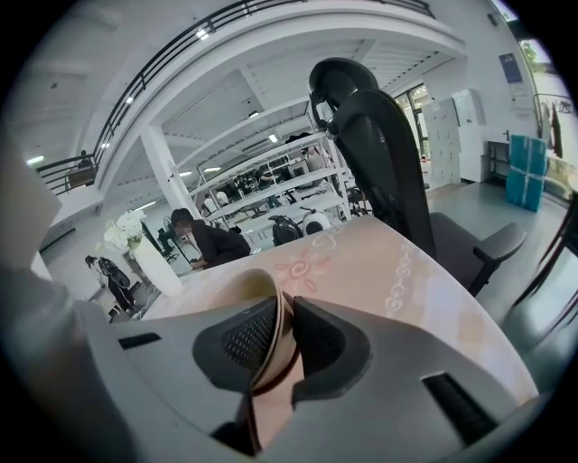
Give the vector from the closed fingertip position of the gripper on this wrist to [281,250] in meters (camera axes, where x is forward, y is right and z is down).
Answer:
(0.216, -0.007, -0.003)

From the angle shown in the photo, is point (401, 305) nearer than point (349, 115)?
Yes

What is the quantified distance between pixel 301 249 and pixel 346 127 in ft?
1.030

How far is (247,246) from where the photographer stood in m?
1.511

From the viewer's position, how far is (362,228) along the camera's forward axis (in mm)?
270

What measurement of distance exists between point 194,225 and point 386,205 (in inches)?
58.18

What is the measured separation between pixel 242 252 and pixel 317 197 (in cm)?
129.2

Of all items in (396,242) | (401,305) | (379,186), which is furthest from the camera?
(379,186)

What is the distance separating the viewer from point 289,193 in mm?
2359

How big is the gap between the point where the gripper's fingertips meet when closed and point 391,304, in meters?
0.131

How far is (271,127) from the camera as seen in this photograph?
1.679m

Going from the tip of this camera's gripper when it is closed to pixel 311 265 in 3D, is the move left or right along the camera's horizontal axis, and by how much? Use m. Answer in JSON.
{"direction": "right", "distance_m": 0.050}

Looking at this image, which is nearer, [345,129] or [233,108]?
[345,129]

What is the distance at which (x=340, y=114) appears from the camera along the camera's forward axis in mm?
237

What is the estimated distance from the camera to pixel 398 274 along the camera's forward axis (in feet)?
0.486

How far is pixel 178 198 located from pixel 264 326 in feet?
6.889

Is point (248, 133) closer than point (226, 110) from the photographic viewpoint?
Yes

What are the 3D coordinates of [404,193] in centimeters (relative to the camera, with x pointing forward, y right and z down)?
(20.7, 22.0, -7.0)

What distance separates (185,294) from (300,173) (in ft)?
7.081

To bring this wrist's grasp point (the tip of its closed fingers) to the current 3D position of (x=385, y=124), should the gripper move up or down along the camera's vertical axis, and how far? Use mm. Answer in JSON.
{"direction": "up", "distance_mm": 213}

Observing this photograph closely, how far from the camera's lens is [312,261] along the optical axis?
247mm

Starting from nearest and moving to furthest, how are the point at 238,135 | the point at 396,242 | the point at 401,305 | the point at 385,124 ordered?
the point at 401,305
the point at 385,124
the point at 396,242
the point at 238,135

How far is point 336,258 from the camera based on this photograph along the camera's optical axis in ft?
0.754

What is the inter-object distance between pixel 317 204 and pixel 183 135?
3.247 metres

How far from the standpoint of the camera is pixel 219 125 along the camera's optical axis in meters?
2.567

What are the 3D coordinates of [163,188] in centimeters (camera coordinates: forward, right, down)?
(145.1, -170.8, -57.1)

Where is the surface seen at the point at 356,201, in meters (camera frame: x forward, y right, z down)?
(2.023, 1.103, -0.461)
